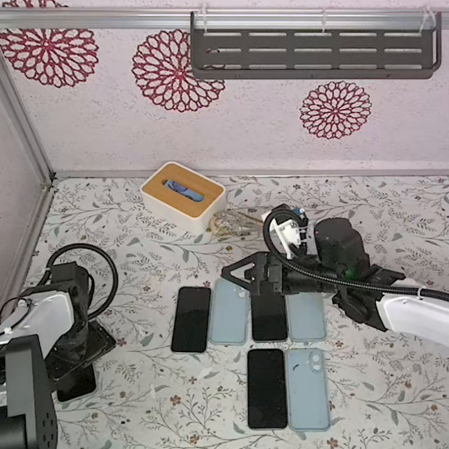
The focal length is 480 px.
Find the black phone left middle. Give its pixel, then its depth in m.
(192, 323), 0.963 m
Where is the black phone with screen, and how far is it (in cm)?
(268, 403), 86.1 cm
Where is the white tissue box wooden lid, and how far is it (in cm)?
(175, 194), 112.7 cm
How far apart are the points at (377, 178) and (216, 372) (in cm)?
64.6
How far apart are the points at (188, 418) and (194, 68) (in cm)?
64.0
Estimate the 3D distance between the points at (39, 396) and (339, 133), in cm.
93.2
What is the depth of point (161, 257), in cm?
107.8
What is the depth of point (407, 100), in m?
1.127
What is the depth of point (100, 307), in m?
0.847
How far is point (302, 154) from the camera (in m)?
1.251
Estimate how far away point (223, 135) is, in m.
1.192
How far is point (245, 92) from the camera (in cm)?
110.0
